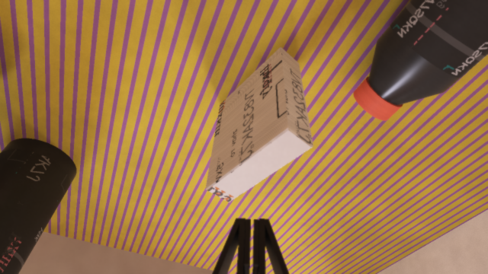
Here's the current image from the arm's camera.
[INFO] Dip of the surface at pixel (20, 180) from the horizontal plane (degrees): 90 deg
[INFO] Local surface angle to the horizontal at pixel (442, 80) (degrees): 11 deg
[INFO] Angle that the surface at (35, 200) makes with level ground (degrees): 90 deg
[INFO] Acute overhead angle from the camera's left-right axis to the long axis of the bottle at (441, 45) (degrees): 64 deg
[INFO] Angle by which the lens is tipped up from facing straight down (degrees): 42 deg
